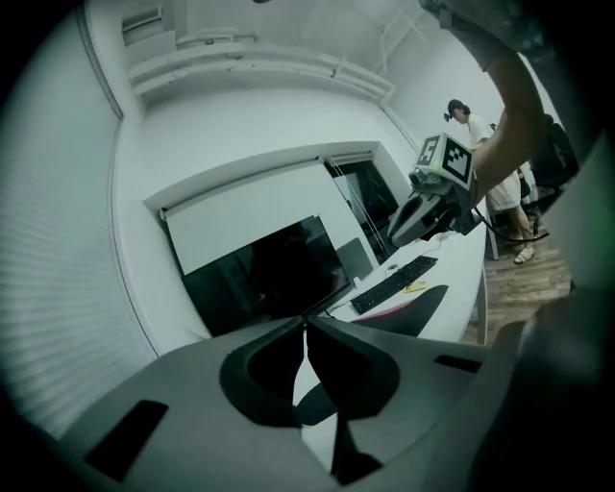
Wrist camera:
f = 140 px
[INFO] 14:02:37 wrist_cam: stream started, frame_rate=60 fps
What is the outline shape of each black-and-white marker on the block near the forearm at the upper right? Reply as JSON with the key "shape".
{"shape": "square"}
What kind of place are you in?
I'm in a white-walled indoor room that looks like an office or a lab.
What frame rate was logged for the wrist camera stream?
60 fps
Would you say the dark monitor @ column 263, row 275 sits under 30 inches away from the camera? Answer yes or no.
yes
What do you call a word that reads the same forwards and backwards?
A word that reads the same in both directions is called a palindrome.
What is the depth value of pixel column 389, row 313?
17.5 inches
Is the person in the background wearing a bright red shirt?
No, the person's shirt is white or very light, not bright red.
